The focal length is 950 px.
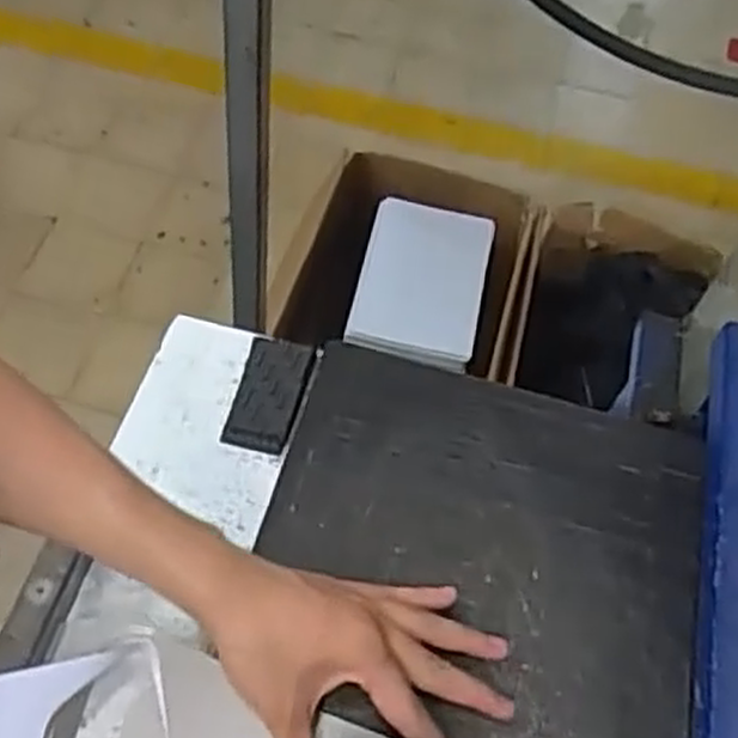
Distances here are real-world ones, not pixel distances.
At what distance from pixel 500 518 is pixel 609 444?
94mm

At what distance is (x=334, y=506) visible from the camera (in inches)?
24.37

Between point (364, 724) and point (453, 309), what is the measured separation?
1.208 metres

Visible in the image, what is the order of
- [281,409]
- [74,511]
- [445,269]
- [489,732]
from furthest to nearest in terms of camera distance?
1. [445,269]
2. [281,409]
3. [489,732]
4. [74,511]

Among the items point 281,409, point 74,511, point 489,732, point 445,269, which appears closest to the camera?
point 74,511

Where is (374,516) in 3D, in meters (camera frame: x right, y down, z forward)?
(0.002, 0.090, 0.620)

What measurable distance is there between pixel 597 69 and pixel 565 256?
0.802m

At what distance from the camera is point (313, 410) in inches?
25.73

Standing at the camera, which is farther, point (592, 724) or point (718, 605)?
point (592, 724)

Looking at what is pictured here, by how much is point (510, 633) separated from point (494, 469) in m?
0.105

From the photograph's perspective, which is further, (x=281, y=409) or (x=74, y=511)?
(x=281, y=409)

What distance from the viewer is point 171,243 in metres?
1.922

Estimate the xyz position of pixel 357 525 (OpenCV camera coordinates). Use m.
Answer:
(-0.009, 0.096, 0.615)

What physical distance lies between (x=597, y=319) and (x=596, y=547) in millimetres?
1083

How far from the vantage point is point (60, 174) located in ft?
6.744

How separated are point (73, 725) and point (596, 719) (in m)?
0.296

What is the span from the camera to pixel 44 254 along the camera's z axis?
1857mm

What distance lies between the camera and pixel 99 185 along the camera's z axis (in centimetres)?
203.9

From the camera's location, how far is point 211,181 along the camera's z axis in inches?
79.43

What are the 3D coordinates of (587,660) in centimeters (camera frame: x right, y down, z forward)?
(12.6, 16.6, 58.5)

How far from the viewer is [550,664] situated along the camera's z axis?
1.906ft

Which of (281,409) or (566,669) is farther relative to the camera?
(281,409)

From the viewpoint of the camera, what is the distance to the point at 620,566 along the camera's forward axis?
61.8 cm
